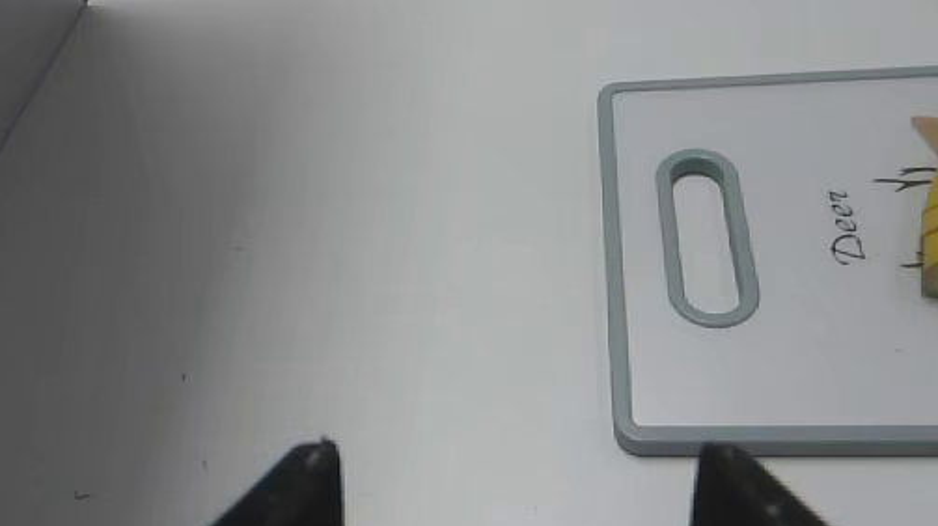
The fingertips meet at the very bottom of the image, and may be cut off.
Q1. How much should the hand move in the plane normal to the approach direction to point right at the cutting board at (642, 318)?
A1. right 0.061 metres, down 0.094 metres

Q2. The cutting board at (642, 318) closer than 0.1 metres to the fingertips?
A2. nope

